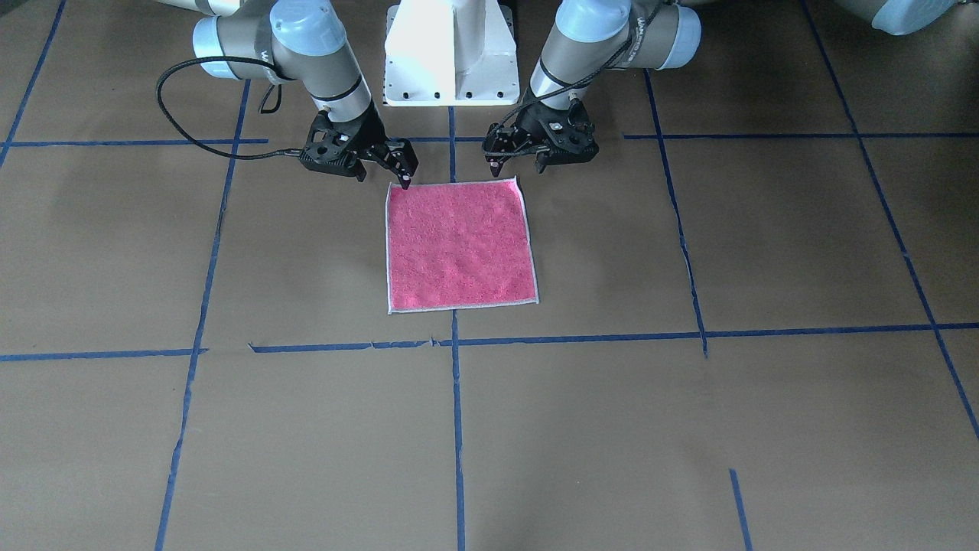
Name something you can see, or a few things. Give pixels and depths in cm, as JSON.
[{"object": "white mounting post", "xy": [437, 52], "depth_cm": 100.4}]
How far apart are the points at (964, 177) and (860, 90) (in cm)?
25.4
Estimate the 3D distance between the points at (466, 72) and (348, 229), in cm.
39.7
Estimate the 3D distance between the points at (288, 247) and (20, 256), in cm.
42.6
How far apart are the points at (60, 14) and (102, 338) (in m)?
0.733
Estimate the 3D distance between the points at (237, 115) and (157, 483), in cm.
65.3
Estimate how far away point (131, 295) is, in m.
0.845
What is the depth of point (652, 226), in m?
0.942
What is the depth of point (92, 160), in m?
0.949
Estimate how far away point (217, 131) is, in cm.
97.7
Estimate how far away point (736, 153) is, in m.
1.014
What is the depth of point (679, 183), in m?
0.977
